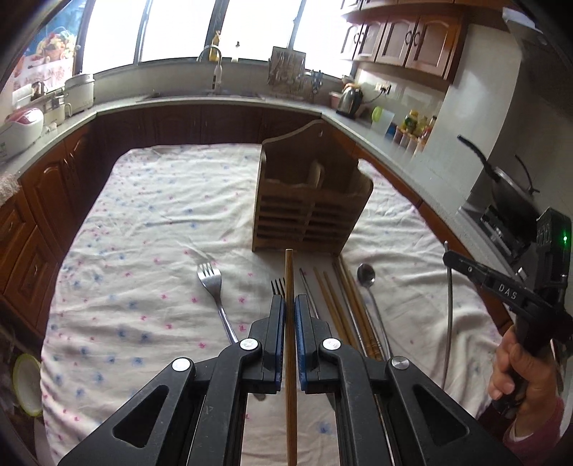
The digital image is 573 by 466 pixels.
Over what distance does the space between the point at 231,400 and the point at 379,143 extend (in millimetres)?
1227

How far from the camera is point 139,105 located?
935mm

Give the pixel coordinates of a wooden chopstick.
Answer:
[290, 287]

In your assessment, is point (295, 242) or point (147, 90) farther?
point (147, 90)

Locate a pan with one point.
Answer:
[501, 179]

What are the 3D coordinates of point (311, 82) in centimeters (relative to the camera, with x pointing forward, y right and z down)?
(154.1, 18.8, -136.7)

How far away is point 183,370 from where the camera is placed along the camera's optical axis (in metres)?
0.060

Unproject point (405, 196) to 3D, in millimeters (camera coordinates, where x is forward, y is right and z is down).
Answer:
(772, 448, -184)

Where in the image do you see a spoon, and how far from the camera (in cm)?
[367, 276], 37.3 cm

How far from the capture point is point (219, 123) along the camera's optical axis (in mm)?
1201

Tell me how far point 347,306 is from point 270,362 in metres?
0.277

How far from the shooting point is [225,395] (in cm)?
5.3

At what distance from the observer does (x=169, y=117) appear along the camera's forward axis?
3.512 ft

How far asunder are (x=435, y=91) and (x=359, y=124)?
643 mm

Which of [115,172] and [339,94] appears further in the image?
[339,94]

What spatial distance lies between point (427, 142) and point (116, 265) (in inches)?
54.22

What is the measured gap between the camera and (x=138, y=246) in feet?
1.027

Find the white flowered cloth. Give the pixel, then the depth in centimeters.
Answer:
(150, 233), 33.8 centimeters

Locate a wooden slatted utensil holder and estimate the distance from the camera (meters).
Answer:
(308,212), 0.324 meters

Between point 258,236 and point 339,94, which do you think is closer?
point 258,236

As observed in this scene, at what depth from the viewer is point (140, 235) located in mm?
329

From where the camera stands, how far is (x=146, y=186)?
428 millimetres
